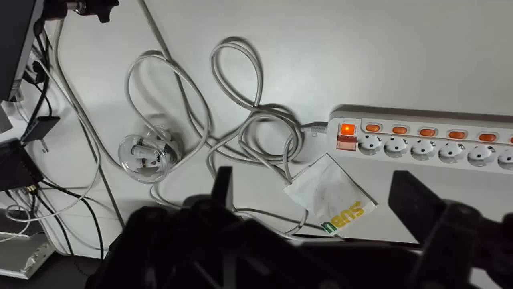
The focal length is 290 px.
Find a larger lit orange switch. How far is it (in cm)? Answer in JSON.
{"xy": [347, 128], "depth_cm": 51.4}
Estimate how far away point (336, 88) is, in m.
0.527
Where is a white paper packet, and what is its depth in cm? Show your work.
Location: (328, 192)
Opposite edges: (304, 170), (352, 221)
Size in pixels = √((352 − 304)² + (221 − 170)²) = 70 px
Actual size ≈ 14.9 cm
Depth = focal length × actual size ÷ size in pixels = 290 × 14.9 ÷ 70 = 61.7 cm
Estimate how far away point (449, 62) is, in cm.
46.4
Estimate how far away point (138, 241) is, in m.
0.093
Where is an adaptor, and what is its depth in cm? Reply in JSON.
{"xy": [416, 161], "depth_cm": 50.5}
